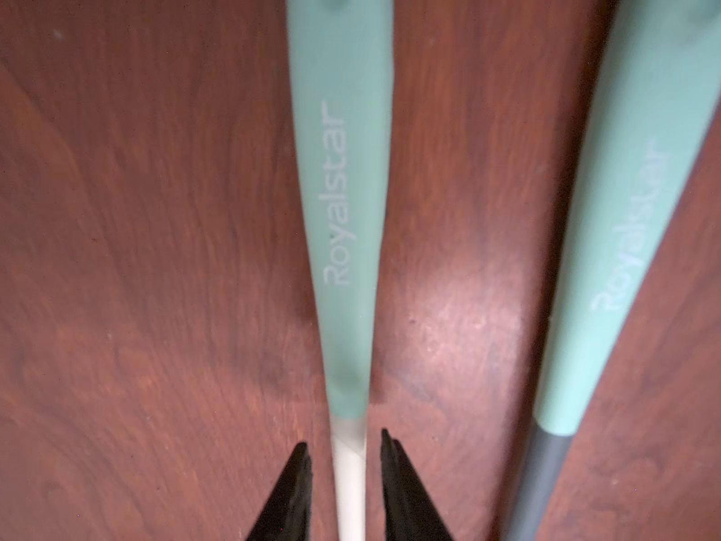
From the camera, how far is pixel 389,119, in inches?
2.5 inches

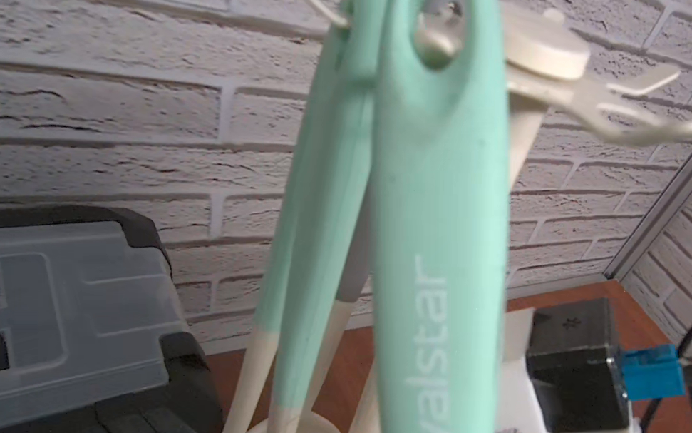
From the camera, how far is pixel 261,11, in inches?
14.3 inches

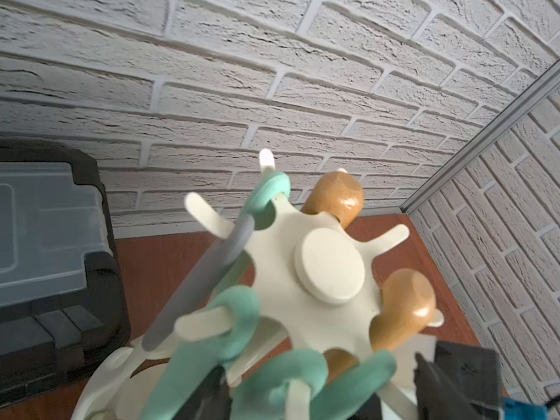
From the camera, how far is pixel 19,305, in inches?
10.6 inches

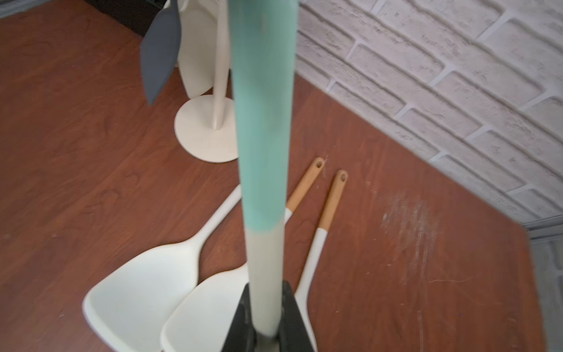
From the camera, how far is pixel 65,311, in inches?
8.6 inches

